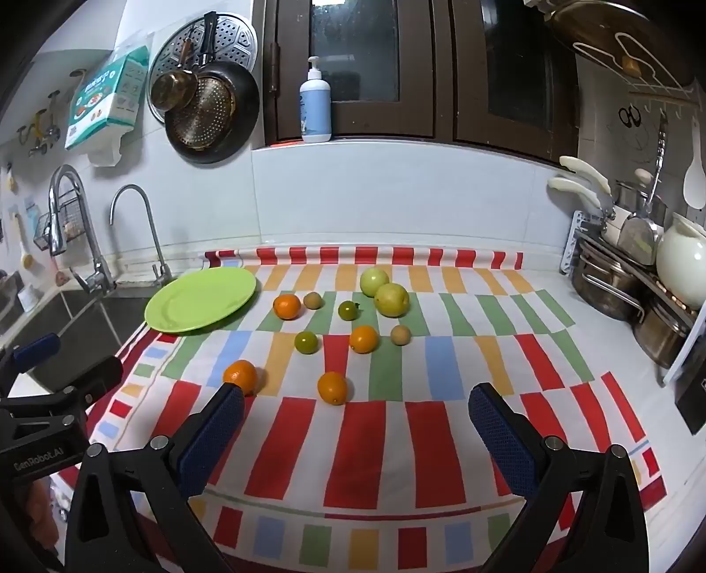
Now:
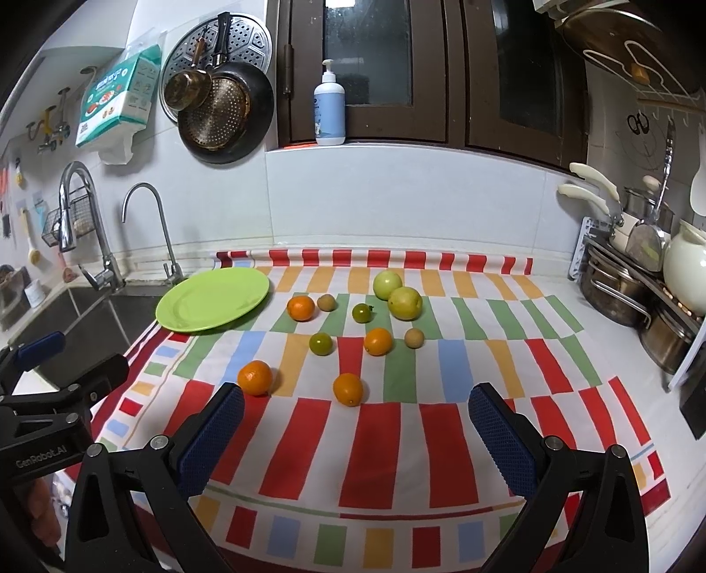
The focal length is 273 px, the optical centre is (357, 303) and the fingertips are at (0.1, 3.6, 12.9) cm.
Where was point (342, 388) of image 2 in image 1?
[326, 386]
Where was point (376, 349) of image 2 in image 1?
[361, 346]
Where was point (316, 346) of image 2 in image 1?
[301, 344]
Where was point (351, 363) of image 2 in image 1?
[336, 361]
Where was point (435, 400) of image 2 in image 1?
[421, 398]
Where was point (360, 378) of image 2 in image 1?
[345, 377]
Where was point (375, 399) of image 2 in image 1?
[360, 397]
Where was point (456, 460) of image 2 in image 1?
[443, 459]
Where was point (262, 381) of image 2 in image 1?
[247, 381]
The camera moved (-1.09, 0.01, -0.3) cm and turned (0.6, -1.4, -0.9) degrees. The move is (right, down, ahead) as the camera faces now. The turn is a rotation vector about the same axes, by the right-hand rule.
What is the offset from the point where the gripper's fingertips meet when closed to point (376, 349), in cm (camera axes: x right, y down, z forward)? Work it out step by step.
Match in image 1: (361, 346)
Lens distortion: small
Without the rotation = (361, 346) rotated by (-0.6, 1.4, 0.9) degrees = (367, 349)
Shift in x = 367 - 376 = -9 px, too small to triangulate
Depth: about 33.0 cm
Right of the camera = (x - centre x) * depth / focal length = (376 - 357) * 33.0 / 273 = 2.3 cm
Down from the camera = (y - centre y) * depth / focal length = (349 - 303) * 33.0 / 273 = 5.6 cm
Offset = (right, down, depth) - fingertips = (2.3, 5.6, 33.0) - (0.1, 3.6, 12.9) = (2.2, 2.0, 20.1) cm
Between the fingers? no
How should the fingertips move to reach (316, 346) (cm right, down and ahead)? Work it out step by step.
Match in image 1: (301, 344)
Lens distortion: small
Without the rotation = (301, 344) rotated by (-0.6, 1.4, 0.9) degrees = (307, 346)
Shift in x = 307 - 316 = -9 px, too small to triangulate
Depth: about 33.4 cm
Right of the camera = (x - centre x) * depth / focal length = (316 - 357) * 33.4 / 273 = -5.0 cm
Down from the camera = (y - centre y) * depth / focal length = (346 - 303) * 33.4 / 273 = 5.3 cm
Offset = (right, down, depth) - fingertips = (-5.0, 5.3, 33.4) - (0.1, 3.6, 12.9) = (-5.1, 1.7, 20.5) cm
Between the fingers? no
